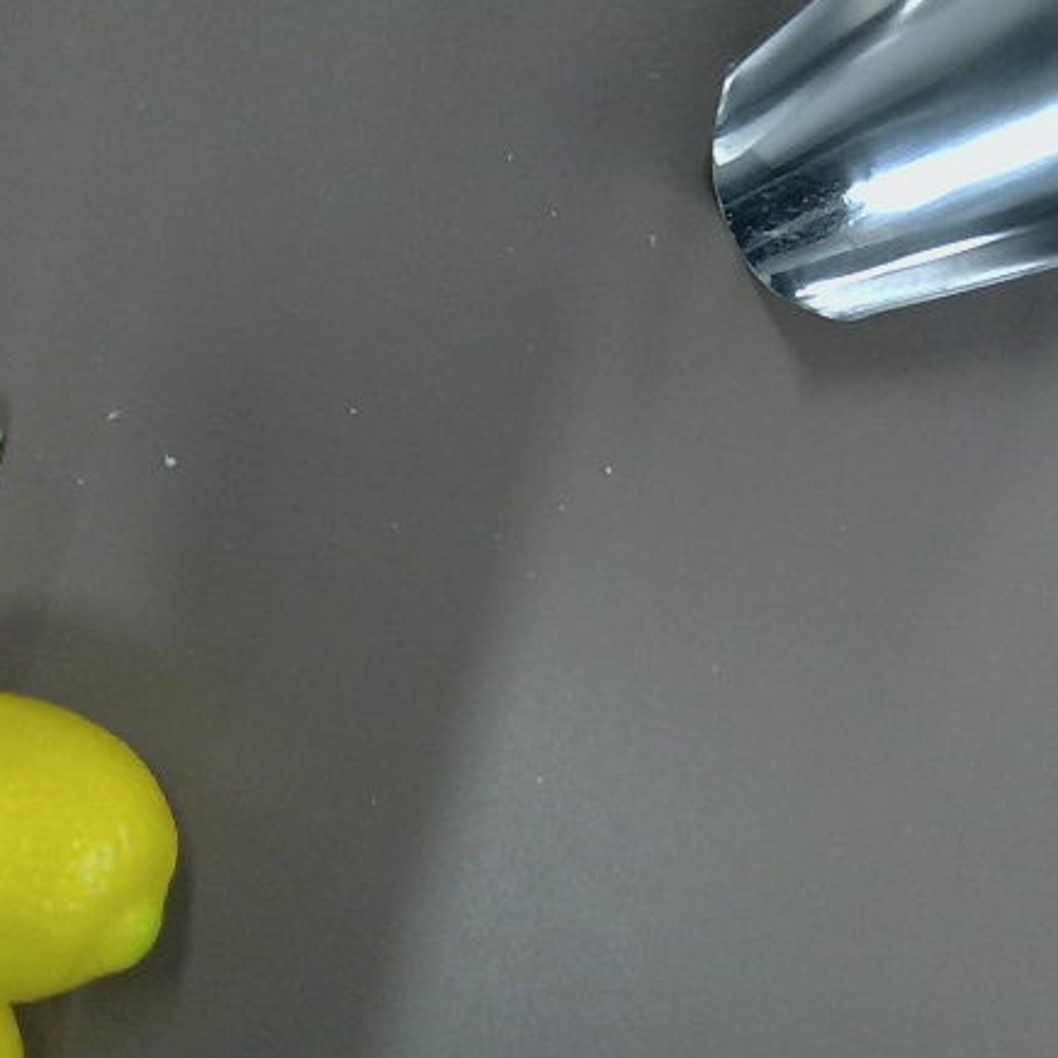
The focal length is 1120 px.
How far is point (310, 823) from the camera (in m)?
0.312
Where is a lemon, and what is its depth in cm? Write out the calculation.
Position in the image: (25, 825)
Edges: (26, 699), (26, 1000)
Span in the image = 1000 - 699 = 301 px
True span ~ 7.0 cm
Distance = focal length * true span / span in the image = 1120 * 7.0 / 301 = 26.0 cm
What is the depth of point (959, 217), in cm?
28.2
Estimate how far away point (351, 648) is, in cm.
30.9
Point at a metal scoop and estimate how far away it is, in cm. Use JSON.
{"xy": [1051, 74], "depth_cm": 27.8}
